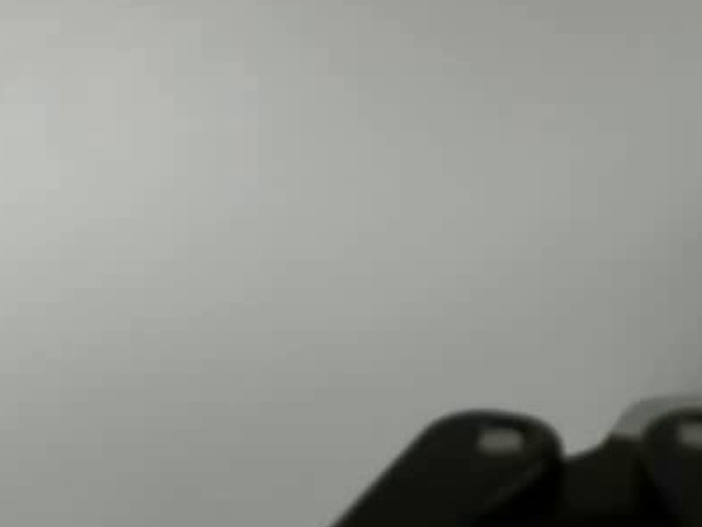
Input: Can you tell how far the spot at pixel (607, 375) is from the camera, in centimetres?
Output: 21.3 centimetres
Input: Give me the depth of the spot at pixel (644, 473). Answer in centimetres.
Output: 11.5 centimetres
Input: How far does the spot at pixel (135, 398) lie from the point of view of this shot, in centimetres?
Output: 25.1 centimetres
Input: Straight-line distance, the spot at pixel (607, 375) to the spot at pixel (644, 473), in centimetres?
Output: 10.0 centimetres
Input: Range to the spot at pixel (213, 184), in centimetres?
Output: 23.0 centimetres
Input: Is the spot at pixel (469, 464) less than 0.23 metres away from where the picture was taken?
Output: yep
